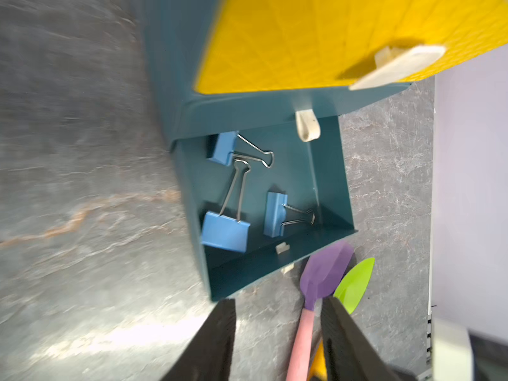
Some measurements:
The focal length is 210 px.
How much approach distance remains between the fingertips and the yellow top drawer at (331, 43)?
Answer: approximately 1.0 in
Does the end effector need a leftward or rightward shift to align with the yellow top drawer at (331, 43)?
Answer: right
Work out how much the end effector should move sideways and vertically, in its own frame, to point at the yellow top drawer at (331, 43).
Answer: right: 0.8 in; up: 3.8 in
